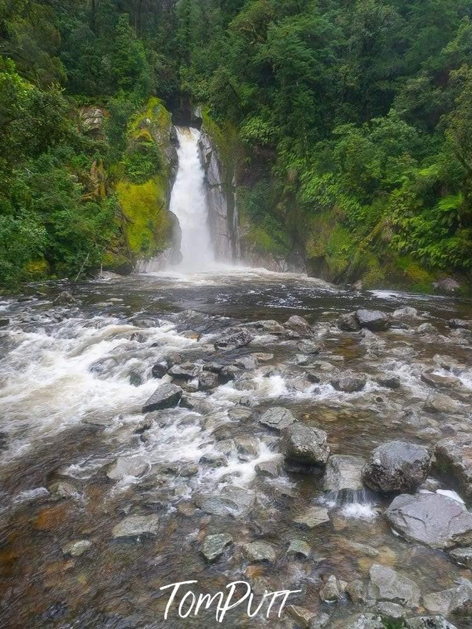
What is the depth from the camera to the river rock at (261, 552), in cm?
366.6
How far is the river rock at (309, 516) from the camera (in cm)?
407.8
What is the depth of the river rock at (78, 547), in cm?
377.7
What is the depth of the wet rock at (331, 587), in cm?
327.7
